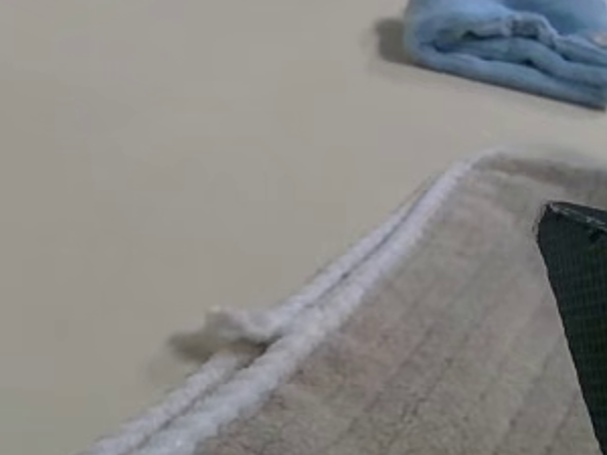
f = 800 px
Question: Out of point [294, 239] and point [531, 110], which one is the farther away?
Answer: Point [531, 110]

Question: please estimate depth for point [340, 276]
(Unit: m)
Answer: About 0.311m

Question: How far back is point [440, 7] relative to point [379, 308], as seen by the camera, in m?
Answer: About 0.273m

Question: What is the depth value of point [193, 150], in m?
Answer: About 0.381m

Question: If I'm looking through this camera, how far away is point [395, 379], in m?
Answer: About 0.264m

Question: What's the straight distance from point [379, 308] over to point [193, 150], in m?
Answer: About 0.133m

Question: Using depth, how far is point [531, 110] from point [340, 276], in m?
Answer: About 0.276m

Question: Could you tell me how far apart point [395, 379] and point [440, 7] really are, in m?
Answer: About 0.374m

